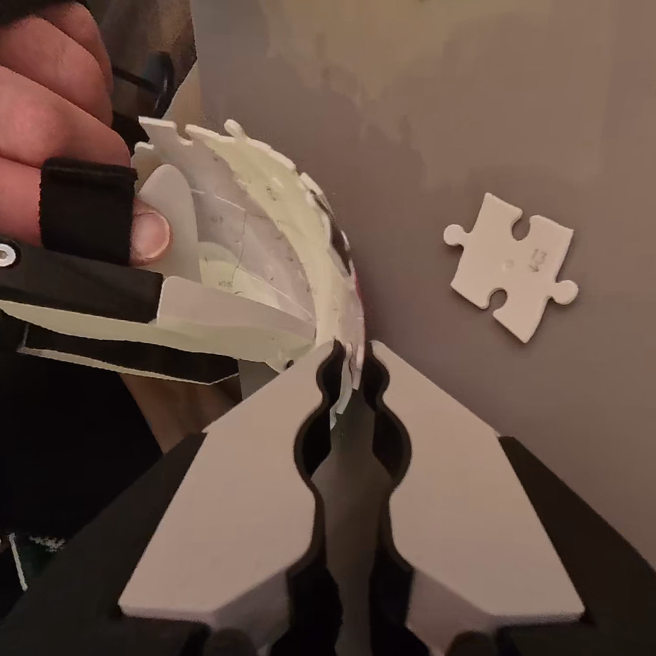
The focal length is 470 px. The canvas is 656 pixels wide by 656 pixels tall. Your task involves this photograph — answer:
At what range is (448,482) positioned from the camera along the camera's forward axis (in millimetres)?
80

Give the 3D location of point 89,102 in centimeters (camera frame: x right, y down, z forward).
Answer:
(-7.2, -6.7, 16.2)

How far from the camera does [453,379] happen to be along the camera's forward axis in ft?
0.440

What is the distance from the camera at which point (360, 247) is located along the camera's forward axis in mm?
166

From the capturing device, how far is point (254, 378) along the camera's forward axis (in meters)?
0.204

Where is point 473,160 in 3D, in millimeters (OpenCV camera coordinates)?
(41, -44, 138)

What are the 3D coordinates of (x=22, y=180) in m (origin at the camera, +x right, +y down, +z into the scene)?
(-0.080, -0.037, 0.137)

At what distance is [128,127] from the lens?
0.194 m

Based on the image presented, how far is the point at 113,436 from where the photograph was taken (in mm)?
258

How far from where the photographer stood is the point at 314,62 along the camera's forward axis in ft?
0.628

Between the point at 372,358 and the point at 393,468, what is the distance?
0.033 metres

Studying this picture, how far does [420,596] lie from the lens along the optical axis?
0.064 meters

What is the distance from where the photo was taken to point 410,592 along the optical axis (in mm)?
65

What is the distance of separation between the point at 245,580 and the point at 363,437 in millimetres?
96
